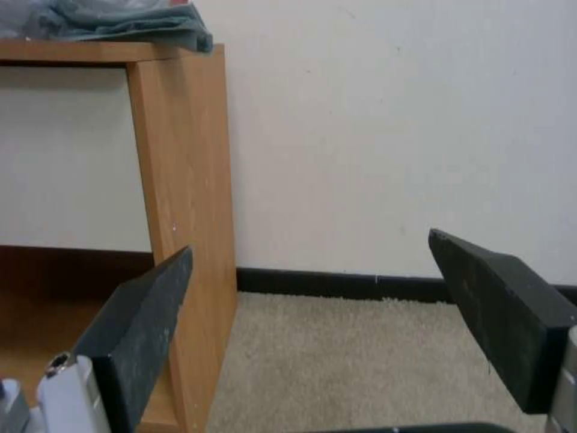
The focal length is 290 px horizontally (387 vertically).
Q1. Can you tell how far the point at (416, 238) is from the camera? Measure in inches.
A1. 28.9 in

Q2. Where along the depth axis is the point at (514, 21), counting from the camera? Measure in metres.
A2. 0.578 m

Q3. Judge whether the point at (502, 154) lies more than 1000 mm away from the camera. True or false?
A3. false

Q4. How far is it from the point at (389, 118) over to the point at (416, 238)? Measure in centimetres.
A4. 24.4 cm

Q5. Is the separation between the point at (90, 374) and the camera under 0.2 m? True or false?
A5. true

